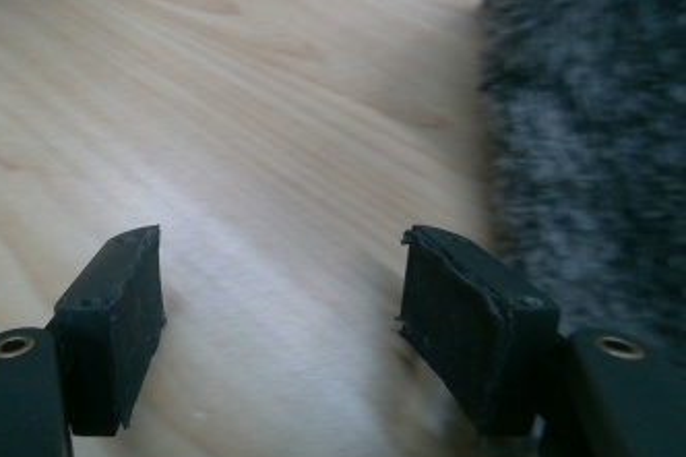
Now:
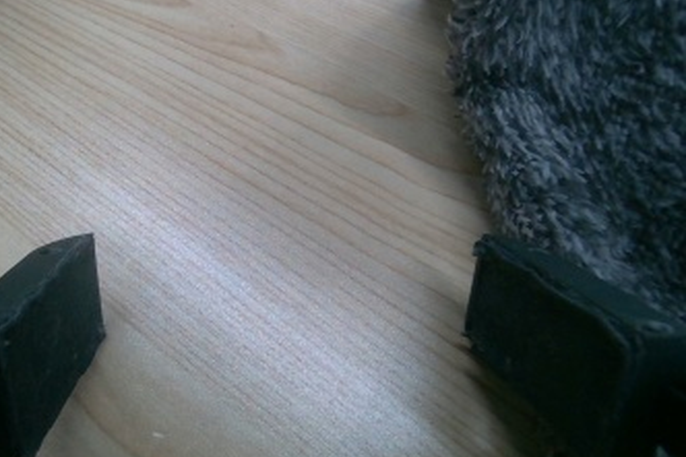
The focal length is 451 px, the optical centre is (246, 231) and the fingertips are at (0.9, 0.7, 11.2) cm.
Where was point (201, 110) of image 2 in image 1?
[248, 114]
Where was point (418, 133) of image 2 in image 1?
[456, 146]
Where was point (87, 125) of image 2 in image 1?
[142, 123]
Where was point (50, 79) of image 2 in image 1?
[108, 79]
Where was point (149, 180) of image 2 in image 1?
[198, 179]
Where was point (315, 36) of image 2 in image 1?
[359, 47]
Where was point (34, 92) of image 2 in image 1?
[92, 90]
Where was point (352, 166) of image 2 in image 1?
[390, 174]
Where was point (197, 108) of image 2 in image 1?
[244, 112]
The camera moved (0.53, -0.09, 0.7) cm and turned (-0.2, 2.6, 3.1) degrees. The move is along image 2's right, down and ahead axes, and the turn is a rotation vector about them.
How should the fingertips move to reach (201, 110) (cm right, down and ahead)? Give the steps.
In image 1: (248, 114)
Lens distortion: small
With the camera's turn undone = (248, 114) rotated by (0.2, -2.6, -3.1) degrees = (221, 113)
Disparity in x = 221 - 201 = 20 px
Pixels from centre = 221 - 246 = -25 px
Depth = (focal length * move right - pixels from centre * move ahead) / disparity = (451 * 0.53 - (-25) * 0.7) / 20 = (239.03 - (-17.5)) / 20 = 256.53 / 20 = 12.8 cm
Right of the camera = (x - centre x) * depth / focal length = (201 - 246) * 12.8 / 451 = -1.3 cm
Down from the camera = (y - centre y) * depth / focal length = (110 - 231) * 12.8 / 451 = -3.4 cm
Offset = (right, down, depth) - fingertips = (-1.3, -3.4, 12.8) - (0.9, 0.7, 11.2) = (-2.2, -4.1, 1.6) cm
If I closed now, would that point be between the fingertips? no
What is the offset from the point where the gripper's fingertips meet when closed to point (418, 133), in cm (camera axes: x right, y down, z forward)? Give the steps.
In image 1: (456, 146)
Lens distortion: small
With the camera's turn undone = (456, 146) rotated by (0.2, -2.6, -3.1) degrees = (427, 136)
Disparity in x = 427 - 418 = 9 px, too small to triangulate
Depth by eye ~ 12.8 cm
Right of the camera = (x - centre x) * depth / focal length = (418 - 246) * 12.8 / 451 = 4.9 cm
Down from the camera = (y - centre y) * depth / focal length = (133 - 231) * 12.8 / 451 = -2.8 cm
Offset = (right, down, depth) - fingertips = (4.9, -2.8, 12.8) - (0.9, 0.7, 11.2) = (4.0, -3.5, 1.6) cm
If I closed now, would that point be between the fingertips? no
